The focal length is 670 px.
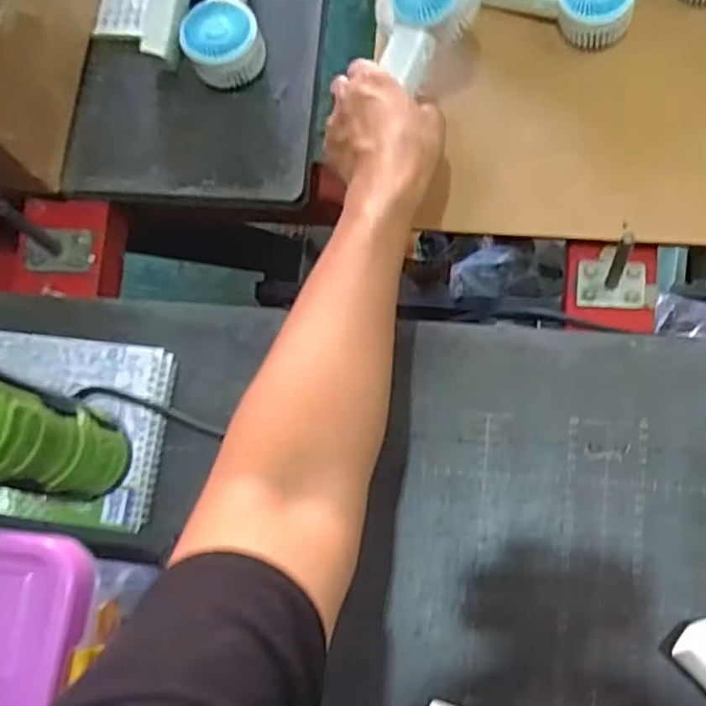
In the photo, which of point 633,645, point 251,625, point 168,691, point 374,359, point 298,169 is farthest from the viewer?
point 298,169

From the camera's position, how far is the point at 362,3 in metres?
0.70

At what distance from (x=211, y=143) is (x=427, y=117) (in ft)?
0.78

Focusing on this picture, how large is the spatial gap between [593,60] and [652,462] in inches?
14.81

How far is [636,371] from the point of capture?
21.07 inches

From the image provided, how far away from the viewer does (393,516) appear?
1.778ft

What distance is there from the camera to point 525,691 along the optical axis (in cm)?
46.9

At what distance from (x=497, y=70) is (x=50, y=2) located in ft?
1.25

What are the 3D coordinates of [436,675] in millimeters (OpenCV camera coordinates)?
(65, 258, 492)

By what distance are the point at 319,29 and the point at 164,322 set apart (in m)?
0.31

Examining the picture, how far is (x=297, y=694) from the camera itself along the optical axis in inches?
9.63

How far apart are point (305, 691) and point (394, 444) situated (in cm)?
31.7

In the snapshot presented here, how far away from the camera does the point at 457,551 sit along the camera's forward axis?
0.52 m

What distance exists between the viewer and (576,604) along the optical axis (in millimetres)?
485

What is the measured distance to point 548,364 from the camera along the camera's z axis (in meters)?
0.55

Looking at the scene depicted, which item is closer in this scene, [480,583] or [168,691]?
[168,691]

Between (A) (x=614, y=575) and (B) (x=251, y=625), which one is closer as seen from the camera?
(B) (x=251, y=625)

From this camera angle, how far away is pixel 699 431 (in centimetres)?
51.0

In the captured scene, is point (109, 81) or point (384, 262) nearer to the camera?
point (384, 262)

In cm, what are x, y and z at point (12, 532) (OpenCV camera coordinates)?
(-20.7, 11.7, 44.7)

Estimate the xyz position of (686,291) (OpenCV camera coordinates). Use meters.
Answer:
(0.619, -0.111, 1.194)

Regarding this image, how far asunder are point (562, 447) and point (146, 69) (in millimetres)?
511

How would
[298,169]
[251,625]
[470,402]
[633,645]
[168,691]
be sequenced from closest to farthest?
[168,691]
[251,625]
[633,645]
[470,402]
[298,169]
